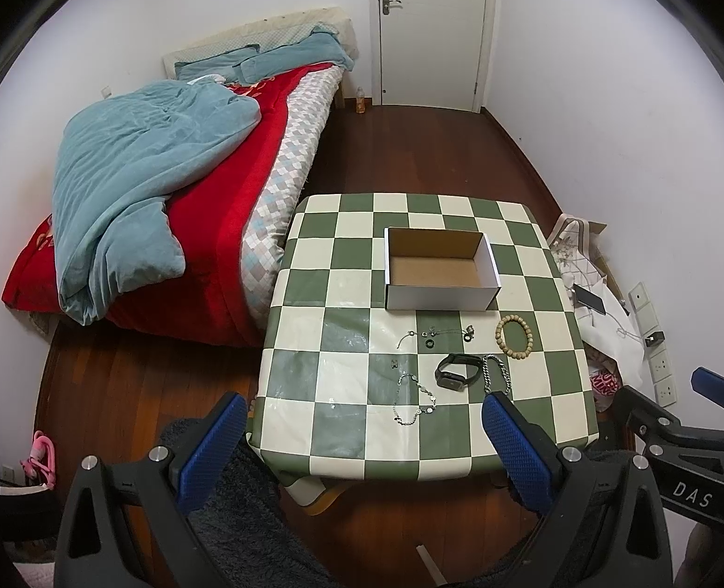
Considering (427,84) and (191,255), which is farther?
(427,84)

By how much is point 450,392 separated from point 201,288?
548 millimetres

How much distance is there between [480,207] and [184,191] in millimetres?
752

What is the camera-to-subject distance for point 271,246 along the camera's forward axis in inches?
22.67

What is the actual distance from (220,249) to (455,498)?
0.88 metres

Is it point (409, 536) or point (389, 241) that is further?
point (409, 536)

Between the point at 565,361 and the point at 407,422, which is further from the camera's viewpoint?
the point at 565,361

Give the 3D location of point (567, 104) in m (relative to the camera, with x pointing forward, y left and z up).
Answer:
(0.913, -1.016, 0.972)

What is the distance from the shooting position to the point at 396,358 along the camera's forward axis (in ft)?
1.41

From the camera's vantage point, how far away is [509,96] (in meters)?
1.48

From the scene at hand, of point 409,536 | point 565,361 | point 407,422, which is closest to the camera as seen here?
point 407,422

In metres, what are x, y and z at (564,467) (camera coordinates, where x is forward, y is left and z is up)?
(0.055, -0.058, -0.048)

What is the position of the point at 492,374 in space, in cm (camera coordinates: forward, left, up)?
(40.8, -20.8, -12.6)

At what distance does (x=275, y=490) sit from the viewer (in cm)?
34.5

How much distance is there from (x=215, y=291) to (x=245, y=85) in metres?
1.60

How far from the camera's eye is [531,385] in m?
0.39

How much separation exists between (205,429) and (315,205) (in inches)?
24.18

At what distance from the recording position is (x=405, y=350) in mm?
438

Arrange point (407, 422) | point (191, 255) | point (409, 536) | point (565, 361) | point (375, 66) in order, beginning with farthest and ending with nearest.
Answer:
point (375, 66) → point (409, 536) → point (191, 255) → point (565, 361) → point (407, 422)

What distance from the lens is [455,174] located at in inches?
57.42

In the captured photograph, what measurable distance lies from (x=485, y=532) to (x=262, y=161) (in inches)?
49.30

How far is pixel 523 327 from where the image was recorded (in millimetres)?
448

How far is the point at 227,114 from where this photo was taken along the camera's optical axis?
71.2cm
